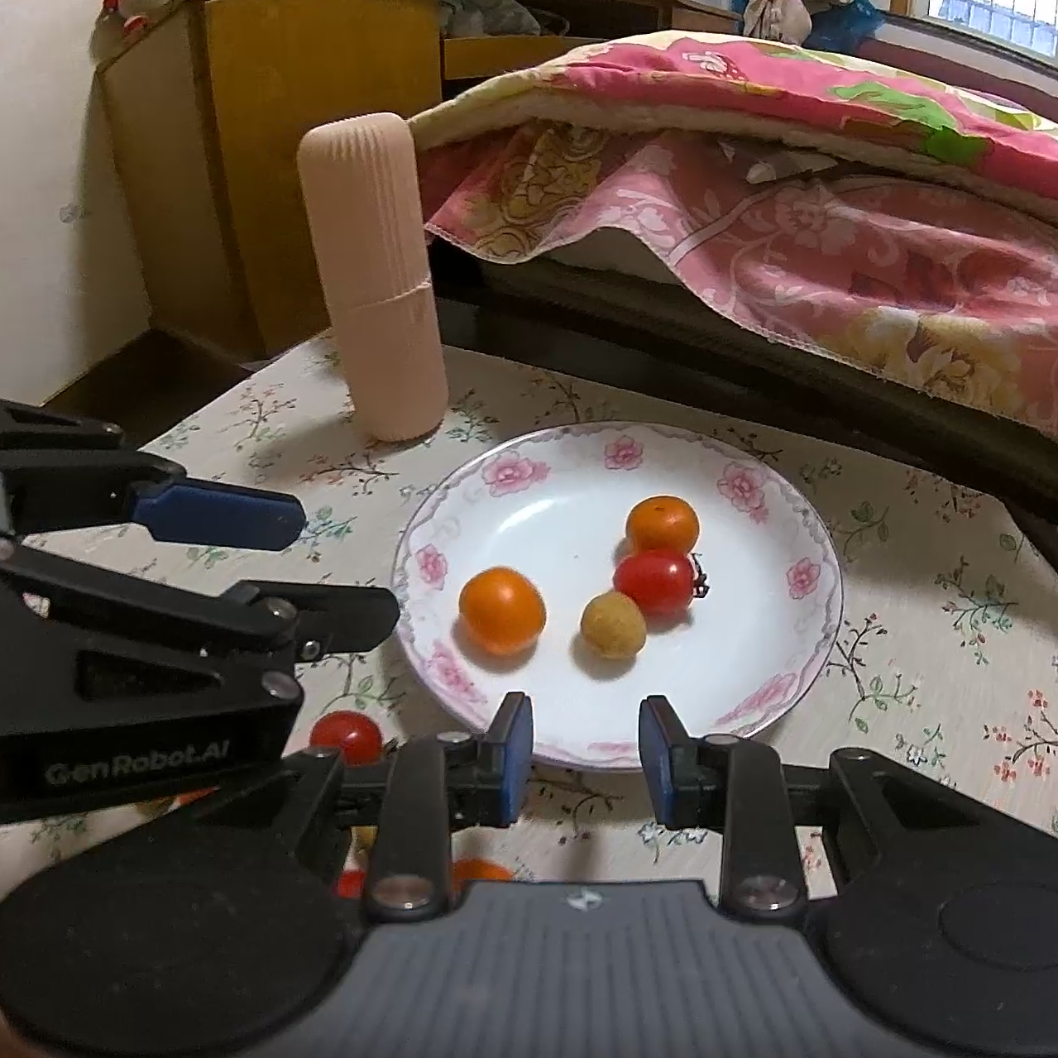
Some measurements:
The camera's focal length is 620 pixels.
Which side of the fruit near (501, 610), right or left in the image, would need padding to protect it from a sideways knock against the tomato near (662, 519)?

right

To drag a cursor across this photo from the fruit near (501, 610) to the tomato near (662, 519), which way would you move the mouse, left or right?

right

